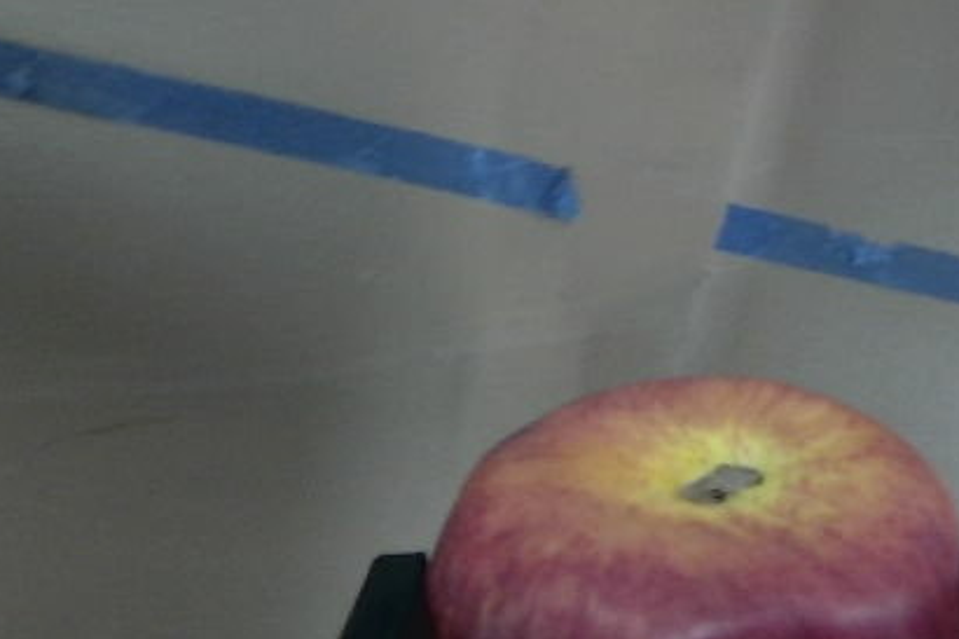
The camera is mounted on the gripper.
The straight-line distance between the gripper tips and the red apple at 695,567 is 4.5 cm.
